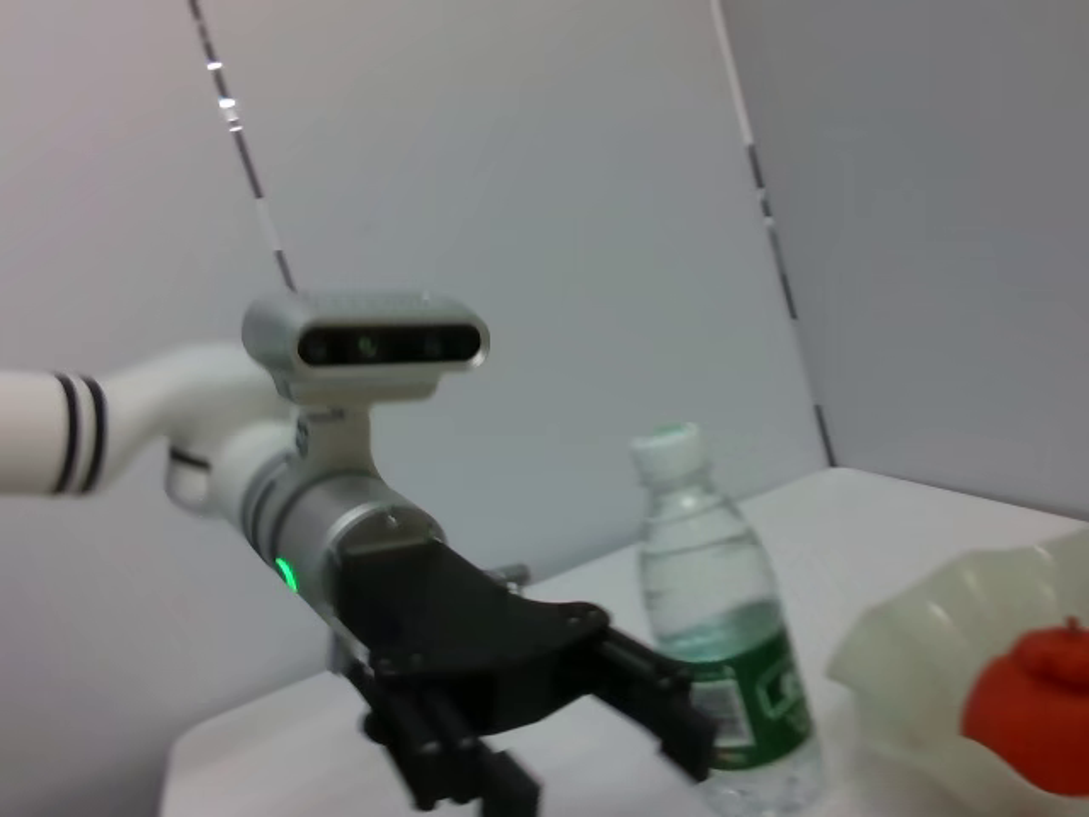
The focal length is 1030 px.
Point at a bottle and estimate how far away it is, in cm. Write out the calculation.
Position in the image: (724, 630)
Endpoints: (656, 642), (780, 606)
Size in the image = sqrt((780 - 656)**2 + (642 - 606)**2) = 129 px
Physical size ~ 5.7 cm
Depth = focal length * physical size / size in the image = 1030 * 5.7 / 129 = 45.5 cm
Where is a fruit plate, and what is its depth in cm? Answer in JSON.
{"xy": [919, 656], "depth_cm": 48.9}
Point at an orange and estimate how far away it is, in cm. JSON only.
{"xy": [1030, 698], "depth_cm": 39.7}
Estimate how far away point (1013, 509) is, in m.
0.726
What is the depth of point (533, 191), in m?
0.858
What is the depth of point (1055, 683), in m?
0.400
